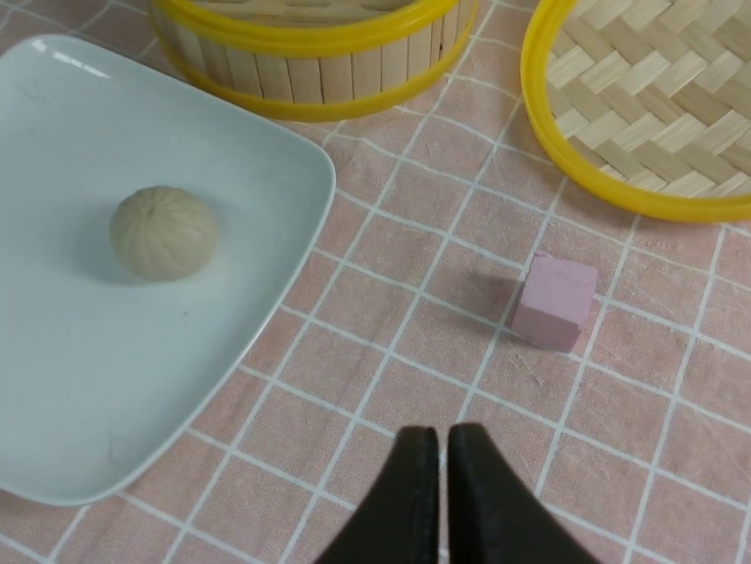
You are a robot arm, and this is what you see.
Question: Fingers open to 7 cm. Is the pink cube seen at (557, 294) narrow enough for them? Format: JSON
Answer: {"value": true}

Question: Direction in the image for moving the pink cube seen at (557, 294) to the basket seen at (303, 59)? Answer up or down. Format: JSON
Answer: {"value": "up"}

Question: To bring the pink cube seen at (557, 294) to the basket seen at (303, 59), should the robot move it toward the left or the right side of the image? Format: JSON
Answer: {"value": "left"}

